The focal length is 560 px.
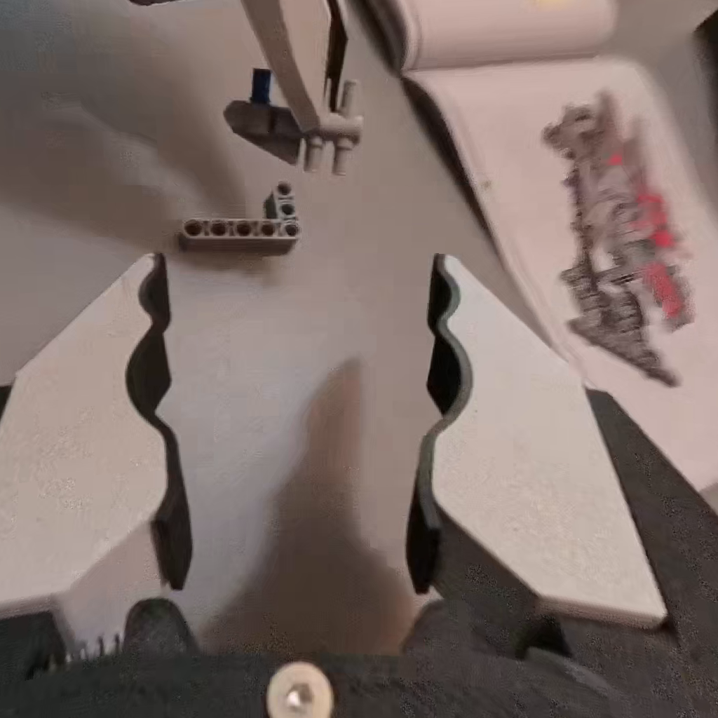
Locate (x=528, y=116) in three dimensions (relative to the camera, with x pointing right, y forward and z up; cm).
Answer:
(7.0, 24.2, 10.5)

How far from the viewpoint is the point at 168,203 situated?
0.175 meters

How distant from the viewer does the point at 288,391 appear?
0.560 feet

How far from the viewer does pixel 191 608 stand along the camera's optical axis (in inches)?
5.61

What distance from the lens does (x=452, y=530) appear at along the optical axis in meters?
0.073

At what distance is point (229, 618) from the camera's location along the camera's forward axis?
14.5 cm

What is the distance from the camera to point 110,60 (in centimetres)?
18.4

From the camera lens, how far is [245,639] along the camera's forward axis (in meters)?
0.145

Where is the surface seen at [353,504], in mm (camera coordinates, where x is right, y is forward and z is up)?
(-3, 167, -41)

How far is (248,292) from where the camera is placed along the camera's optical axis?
17.6 cm

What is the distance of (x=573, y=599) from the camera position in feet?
0.221

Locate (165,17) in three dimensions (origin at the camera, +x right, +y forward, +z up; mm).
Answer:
(-76, 200, 133)
